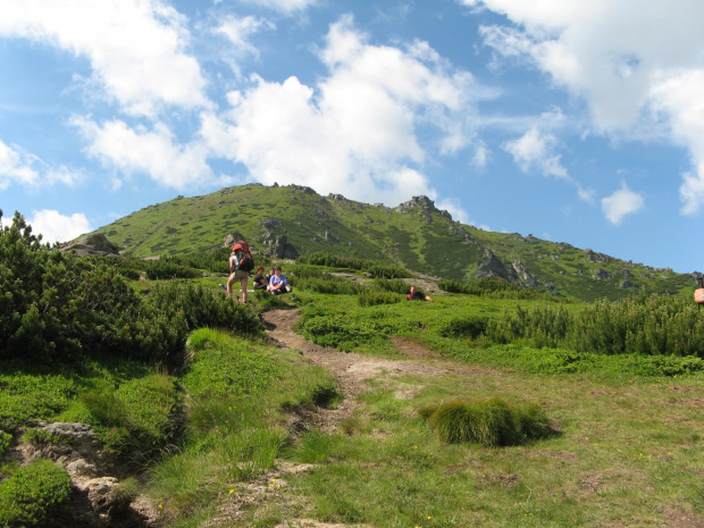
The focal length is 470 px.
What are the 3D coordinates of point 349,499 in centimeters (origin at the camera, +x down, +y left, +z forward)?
(262, 3, 523)

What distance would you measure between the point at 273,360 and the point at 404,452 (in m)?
4.72

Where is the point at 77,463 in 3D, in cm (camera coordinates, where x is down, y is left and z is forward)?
(237, 326, 557)

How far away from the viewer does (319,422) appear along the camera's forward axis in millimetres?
8078

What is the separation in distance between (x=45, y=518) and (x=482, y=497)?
4.52 metres

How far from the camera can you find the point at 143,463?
622 cm

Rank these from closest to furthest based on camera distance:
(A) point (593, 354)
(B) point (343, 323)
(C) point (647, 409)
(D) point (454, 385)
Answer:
(C) point (647, 409) < (D) point (454, 385) < (A) point (593, 354) < (B) point (343, 323)

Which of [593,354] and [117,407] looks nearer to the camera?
[117,407]

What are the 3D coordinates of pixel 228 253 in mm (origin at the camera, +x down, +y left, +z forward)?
(-840, 10125, 38562)

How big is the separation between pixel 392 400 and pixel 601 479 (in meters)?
4.13

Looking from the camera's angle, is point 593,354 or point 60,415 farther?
point 593,354

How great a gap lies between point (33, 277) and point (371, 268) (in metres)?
26.0

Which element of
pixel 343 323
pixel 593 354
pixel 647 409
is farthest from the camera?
pixel 343 323

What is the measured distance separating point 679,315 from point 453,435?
8182 millimetres

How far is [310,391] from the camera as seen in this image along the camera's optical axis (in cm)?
904

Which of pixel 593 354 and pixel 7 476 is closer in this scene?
pixel 7 476

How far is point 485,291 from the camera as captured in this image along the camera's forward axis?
29500mm

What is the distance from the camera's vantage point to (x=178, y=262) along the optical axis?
100 ft

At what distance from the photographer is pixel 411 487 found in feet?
18.2

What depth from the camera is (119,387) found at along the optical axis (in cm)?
749

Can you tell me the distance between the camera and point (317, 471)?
5941 millimetres

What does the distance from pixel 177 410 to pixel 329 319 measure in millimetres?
8251

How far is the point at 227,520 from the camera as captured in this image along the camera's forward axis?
4.82 m
